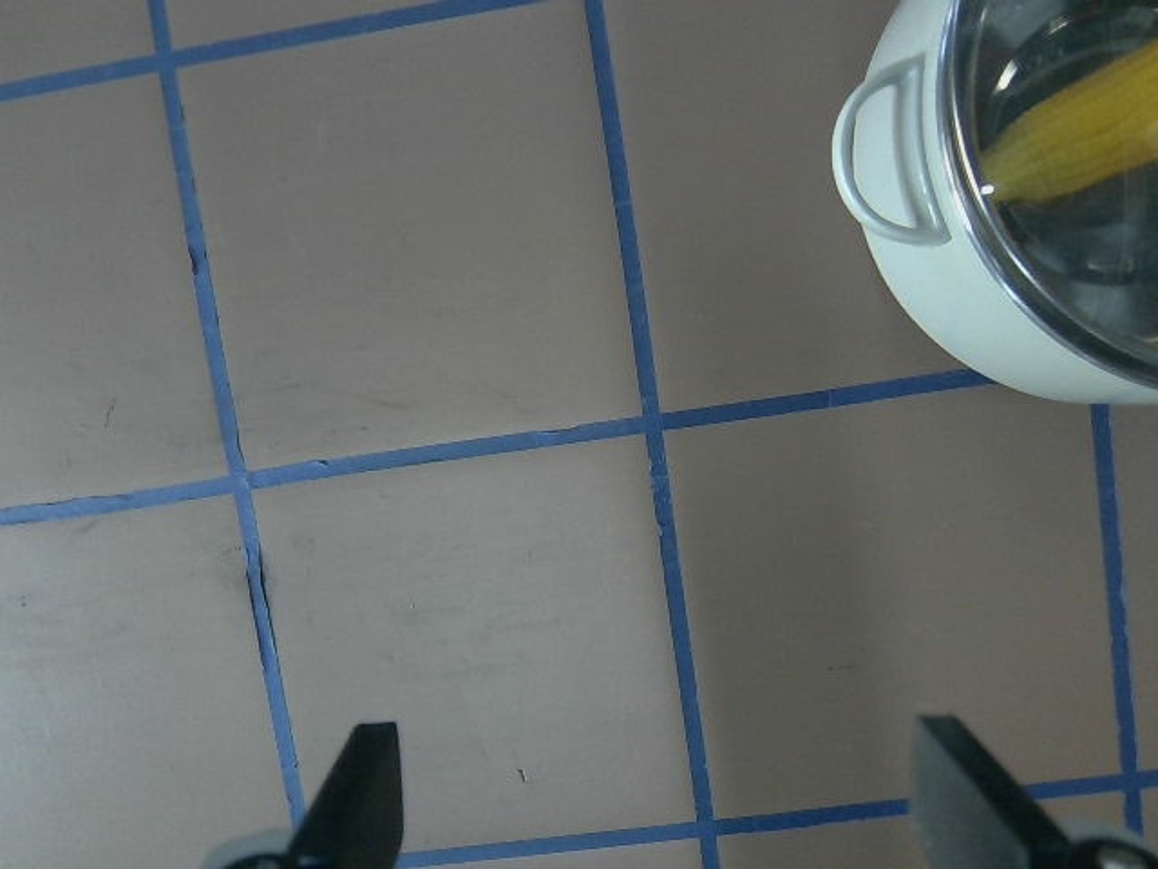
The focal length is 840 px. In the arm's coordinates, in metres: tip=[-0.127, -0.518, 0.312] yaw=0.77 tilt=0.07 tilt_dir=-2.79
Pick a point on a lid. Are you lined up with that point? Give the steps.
Lid: pixel (1046, 98)
Going straight down, the gripper lands at: (644, 498)
Gap right in the image ≈ 0.180 m
Gap up in the image ≈ 0.189 m
Image right, in the arm's axes = (cos(yaw), sin(yaw)) = (cos(0.77), sin(0.77)) = (0.718, 0.696)
Image up, in the arm's axes = (-sin(yaw), cos(yaw)) = (-0.696, 0.718)
Move = gap right × image right + gap up × image up = 0.180 × (0.718, 0.696) + 0.189 × (-0.696, 0.718) = (-0.002, 0.261) m
Target = tip + move = (-0.127, -0.518) + (-0.002, 0.261) = (-0.129, -0.257) m
Length of the move = √((-0.002)² + 0.261²) = 0.261 m
Lined up (within 0.02 m)? 0.261 ≥ 0.02, so no
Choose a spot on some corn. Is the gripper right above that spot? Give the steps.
Corn: pixel (1088, 134)
Going straight down, the gripper lands at: (644, 498)
Gap right in the image ≈ 0.190 m
Gap up in the image ≈ 0.169 m
Image right, in the arm's axes = (cos(yaw), sin(yaw)) = (cos(0.77), sin(0.77)) = (0.718, 0.696)
Image up, in the arm's axes = (-sin(yaw), cos(yaw)) = (-0.696, 0.718)
Move = gap right × image right + gap up × image up = 0.190 × (0.718, 0.696) + 0.169 × (-0.696, 0.718) = (0.019, 0.254) m
Target = tip + move = (-0.127, -0.518) + (0.019, 0.254) = (-0.108, -0.264) m
Length of the move = √(0.019² + 0.254²) = 0.255 m
Lined up (within 0.02 m)? 0.255 ≥ 0.02, so no
